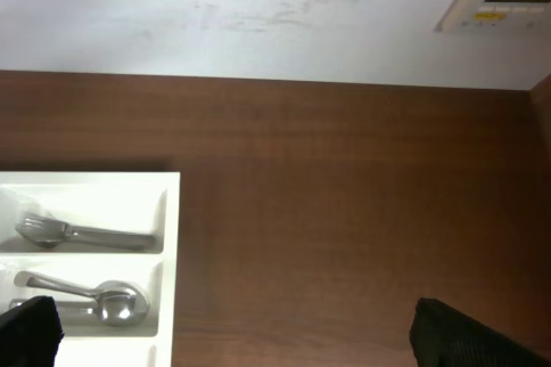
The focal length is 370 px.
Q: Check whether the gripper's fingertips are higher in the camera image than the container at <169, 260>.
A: No.
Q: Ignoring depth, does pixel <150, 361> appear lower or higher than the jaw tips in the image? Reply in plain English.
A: Pixel <150, 361> is lower in the image.
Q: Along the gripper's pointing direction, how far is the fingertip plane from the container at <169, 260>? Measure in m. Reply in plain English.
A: Along where the gripper points, the separation between its tips and the container at <169, 260> is 0.321 metres.
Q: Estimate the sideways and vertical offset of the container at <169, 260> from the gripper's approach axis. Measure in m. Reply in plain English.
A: Aligning the claw with the container at <169, 260> in the end effector's frame takes 0.083 metres to the left and 0.223 metres down.
